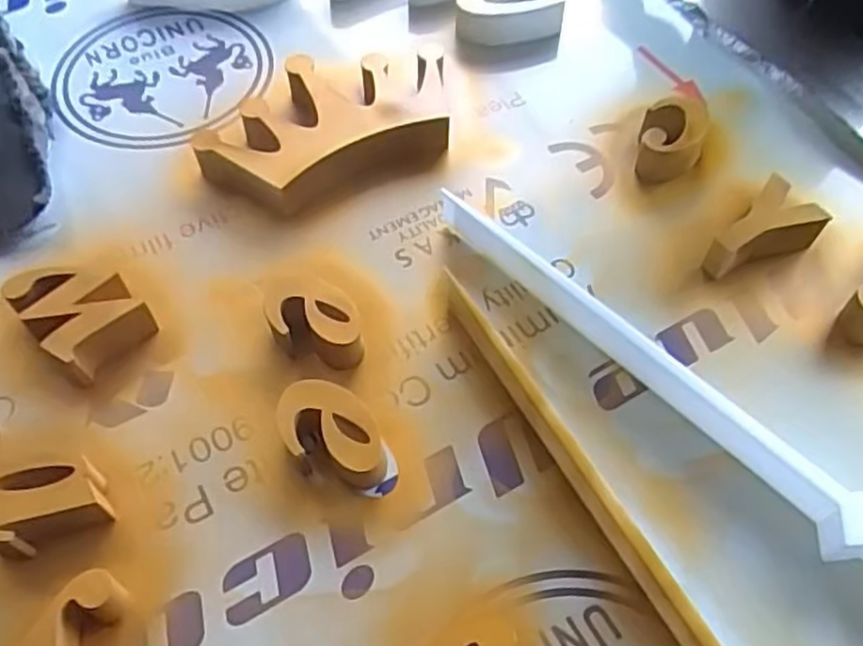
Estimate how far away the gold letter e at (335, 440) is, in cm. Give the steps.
Edge pixels: (277, 405), (388, 459)
Physical size ≈ 9.6 cm
Size in pixels = sqrt((388 - 277)^2 + (459 - 405)^2) = 123 px
Focal length ≈ 710 px
Depth = focal length * physical size / size in pixels = 710 * 9.6 / 123 = 55.4 cm
